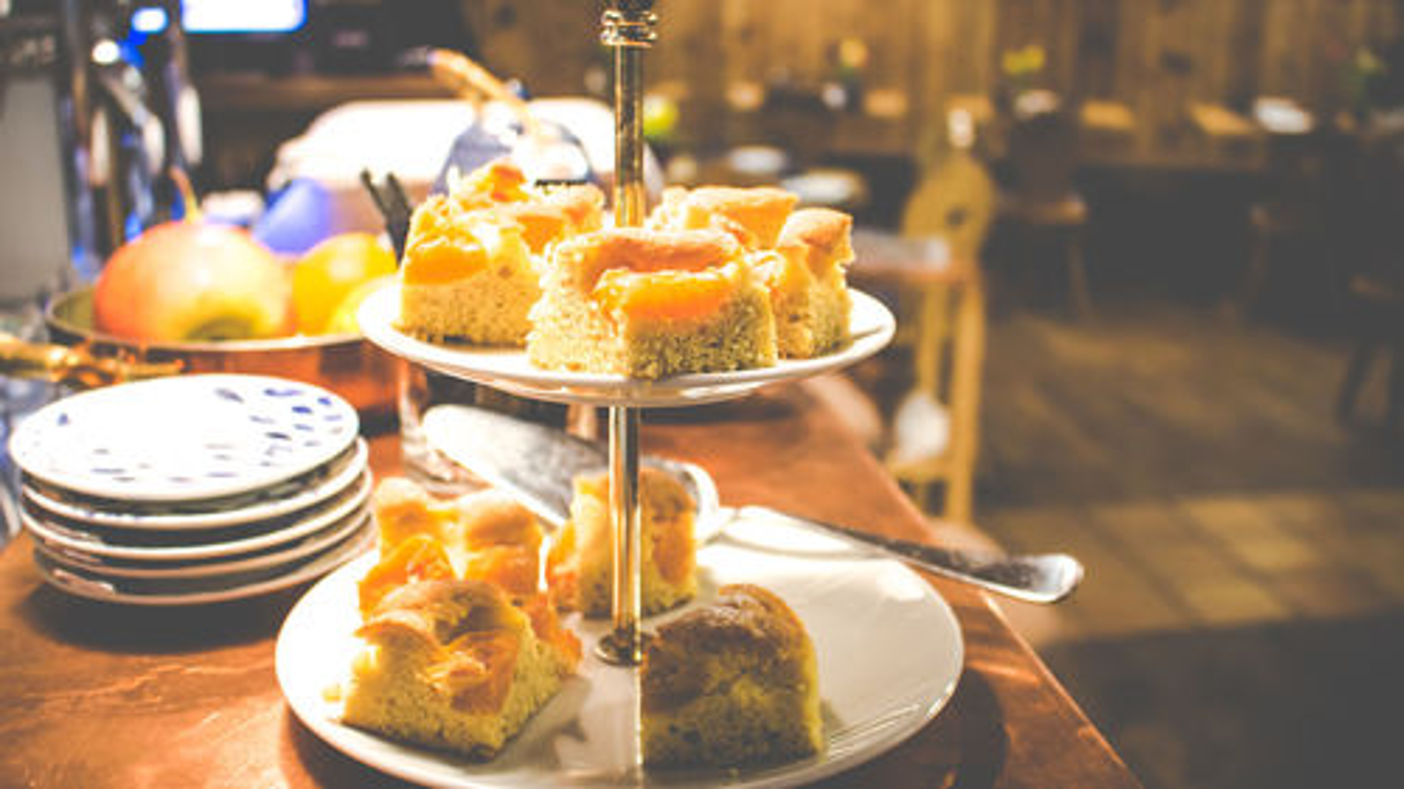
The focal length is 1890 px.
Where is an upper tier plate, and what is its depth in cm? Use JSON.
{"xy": [610, 388], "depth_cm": 61.2}
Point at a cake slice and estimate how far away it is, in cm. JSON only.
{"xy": [652, 307], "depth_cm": 61.1}
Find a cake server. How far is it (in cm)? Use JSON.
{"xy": [571, 456], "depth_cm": 83.9}
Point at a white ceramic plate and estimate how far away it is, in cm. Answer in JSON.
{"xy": [596, 706], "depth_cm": 67.0}
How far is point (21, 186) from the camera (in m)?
1.202
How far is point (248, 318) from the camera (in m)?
0.922
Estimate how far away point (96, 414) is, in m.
0.798
